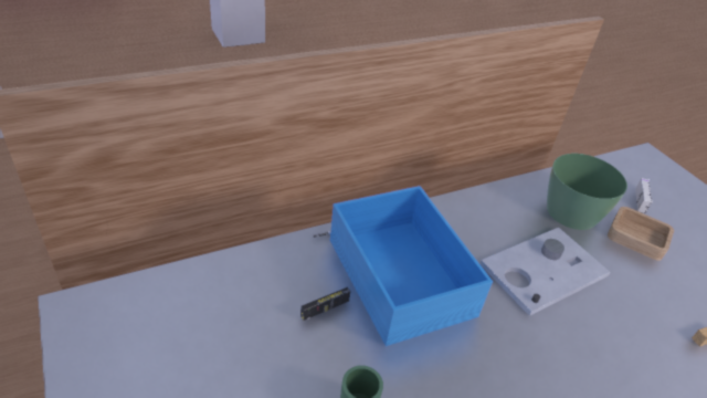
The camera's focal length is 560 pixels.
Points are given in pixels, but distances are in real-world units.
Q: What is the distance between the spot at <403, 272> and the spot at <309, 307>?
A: 190 mm
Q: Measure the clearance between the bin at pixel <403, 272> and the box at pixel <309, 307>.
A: 20 mm
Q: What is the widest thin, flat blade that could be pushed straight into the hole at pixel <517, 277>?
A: 47 mm
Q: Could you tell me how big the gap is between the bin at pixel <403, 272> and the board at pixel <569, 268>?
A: 66 mm
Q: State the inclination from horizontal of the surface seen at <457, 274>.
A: 90 degrees
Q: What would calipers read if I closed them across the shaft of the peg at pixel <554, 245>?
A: 37 mm
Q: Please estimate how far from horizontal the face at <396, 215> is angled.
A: 90 degrees
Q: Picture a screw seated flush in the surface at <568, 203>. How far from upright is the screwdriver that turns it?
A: 80 degrees
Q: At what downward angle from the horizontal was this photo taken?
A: 41 degrees
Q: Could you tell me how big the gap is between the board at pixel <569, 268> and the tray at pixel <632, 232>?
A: 83 mm
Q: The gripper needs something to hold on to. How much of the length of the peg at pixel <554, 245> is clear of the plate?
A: 19 mm
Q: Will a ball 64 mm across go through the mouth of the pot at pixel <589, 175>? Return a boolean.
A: true
